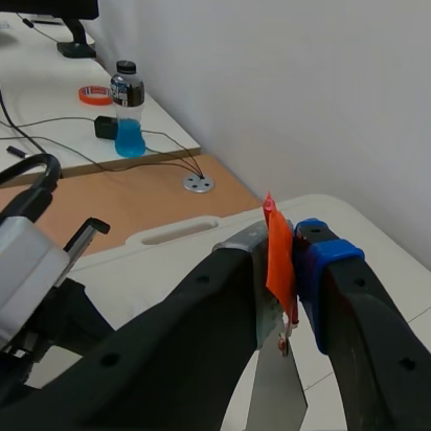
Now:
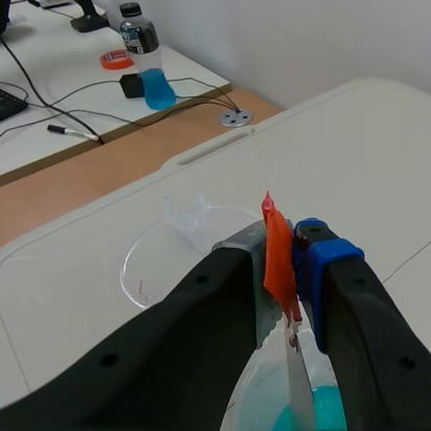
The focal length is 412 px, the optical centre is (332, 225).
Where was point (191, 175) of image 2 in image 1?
[154, 257]
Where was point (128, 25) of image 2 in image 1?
[119, 79]
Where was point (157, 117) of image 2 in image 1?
[122, 165]
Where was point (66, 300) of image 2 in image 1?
hidden
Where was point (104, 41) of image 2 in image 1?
[86, 72]
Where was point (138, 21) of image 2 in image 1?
[130, 79]
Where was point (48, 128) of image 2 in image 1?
[8, 148]
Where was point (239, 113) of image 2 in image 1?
[202, 179]
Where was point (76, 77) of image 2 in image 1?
[50, 103]
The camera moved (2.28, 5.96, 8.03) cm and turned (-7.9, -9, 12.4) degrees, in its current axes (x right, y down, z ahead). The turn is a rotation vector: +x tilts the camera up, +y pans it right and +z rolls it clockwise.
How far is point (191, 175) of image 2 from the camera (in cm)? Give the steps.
Same point in image 1: (154, 257)
Lens distortion: small
Without the rotation = (154, 257) rotated by (7.9, 9, -12.4) degrees = (231, 229)
Shift in y = 229 − 175 = 54 px
Pixels from centre = 229 − 225 = 4 px
Depth = (focal length × move down − pixels from centre × move ahead) ÷ shift = (412 × 5.96 − 4 × 8.03) ÷ 54 = (2455.52 − 32.12) ÷ 54 = 2423.4 ÷ 54 = 44.9 cm
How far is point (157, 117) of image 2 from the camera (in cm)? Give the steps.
Same point in image 1: (122, 165)
Lens distortion: small
Without the rotation = (122, 165) rotated by (7.9, 9, -12.4) degrees = (181, 150)
Shift in y = 150 − 117 = 33 px
Pixels from centre = 150 − 225 = -75 px
Depth = (focal length × move down − pixels from centre × move ahead) ÷ shift = (412 × 5.96 − (-75) × 8.03) ÷ 33 = (2455.52 − (-602.25)) ÷ 33 = 3057.77 ÷ 33 = 92.7 cm
